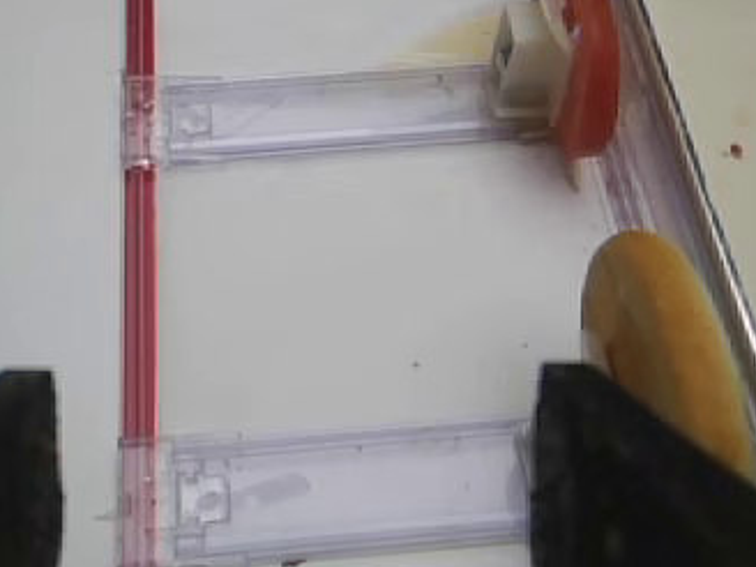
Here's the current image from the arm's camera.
The red strip at (141, 300) lies roughly 25.4 cm from the fingertips.
Only counting the approach direction, the red tomato slice is forward of the fingertip plane by 23.8 cm.
To be in line with the red tomato slice, the fingertips should slide 9.6 cm to the right.
